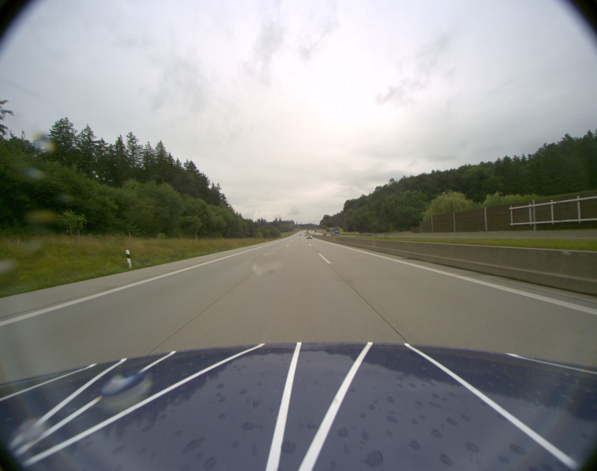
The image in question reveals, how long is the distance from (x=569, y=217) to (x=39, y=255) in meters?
42.4

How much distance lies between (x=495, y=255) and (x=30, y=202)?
38598 mm

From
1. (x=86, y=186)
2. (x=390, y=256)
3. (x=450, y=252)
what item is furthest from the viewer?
(x=86, y=186)

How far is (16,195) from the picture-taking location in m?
21.0

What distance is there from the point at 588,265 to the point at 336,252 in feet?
44.4

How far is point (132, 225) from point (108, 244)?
2090 cm

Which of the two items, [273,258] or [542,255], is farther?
[273,258]

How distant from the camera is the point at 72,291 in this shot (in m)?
7.34

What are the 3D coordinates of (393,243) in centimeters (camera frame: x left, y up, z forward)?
(-657, -38, 1476)

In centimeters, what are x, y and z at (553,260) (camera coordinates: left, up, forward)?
(-657, -58, 543)

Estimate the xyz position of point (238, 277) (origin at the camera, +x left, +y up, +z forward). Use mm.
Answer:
(2545, -1642, 8767)

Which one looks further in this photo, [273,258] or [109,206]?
[109,206]

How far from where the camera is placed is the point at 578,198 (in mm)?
19616

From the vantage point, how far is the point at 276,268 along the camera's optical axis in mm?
10817

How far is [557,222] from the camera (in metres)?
21.5

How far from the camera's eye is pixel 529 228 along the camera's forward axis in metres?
24.2

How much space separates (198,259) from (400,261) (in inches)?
568

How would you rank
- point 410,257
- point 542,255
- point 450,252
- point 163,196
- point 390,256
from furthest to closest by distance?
point 163,196 > point 390,256 > point 410,257 > point 450,252 > point 542,255

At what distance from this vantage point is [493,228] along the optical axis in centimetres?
2860

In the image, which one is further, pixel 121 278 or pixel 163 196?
pixel 163 196

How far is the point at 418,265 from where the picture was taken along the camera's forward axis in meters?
10.4

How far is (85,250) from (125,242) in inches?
215

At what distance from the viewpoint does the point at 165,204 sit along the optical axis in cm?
4201
